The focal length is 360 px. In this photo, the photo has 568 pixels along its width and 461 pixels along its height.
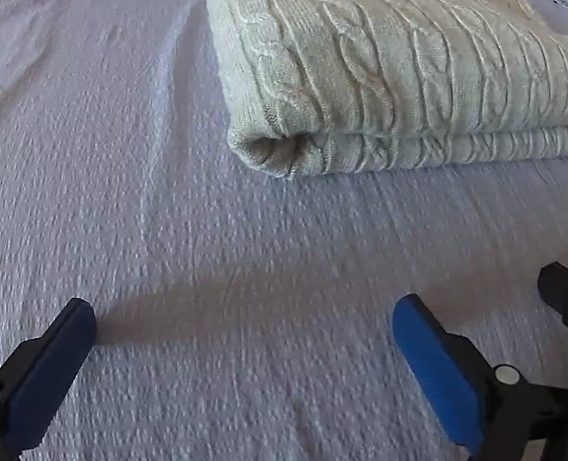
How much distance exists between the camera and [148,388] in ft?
0.381

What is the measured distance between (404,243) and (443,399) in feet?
0.272

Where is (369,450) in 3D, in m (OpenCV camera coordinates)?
(0.033, 0.082, 0.114)

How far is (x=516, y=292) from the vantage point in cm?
14.6

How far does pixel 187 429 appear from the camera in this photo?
0.111 m

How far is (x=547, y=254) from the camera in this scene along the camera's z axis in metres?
0.155

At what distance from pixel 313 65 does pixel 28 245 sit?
141mm

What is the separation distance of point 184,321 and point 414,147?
12.6 cm

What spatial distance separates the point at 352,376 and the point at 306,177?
0.291 ft

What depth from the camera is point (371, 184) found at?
0.166m

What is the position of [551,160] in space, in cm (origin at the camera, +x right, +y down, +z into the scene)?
(17.9, -4.1, 18.6)

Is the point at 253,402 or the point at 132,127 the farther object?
the point at 132,127

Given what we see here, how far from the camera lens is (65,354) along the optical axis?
3.52 inches

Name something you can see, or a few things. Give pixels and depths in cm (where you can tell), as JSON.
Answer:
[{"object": "lilac bed sheet", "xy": [72, 182], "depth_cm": 14.5}, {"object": "grey cable-knit sweater", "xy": [392, 54]}]

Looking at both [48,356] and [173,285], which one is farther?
[173,285]

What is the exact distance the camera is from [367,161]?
15.7cm

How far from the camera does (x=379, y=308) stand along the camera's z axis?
5.52 inches

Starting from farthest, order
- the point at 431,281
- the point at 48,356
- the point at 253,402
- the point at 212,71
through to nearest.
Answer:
the point at 212,71 > the point at 431,281 > the point at 253,402 > the point at 48,356
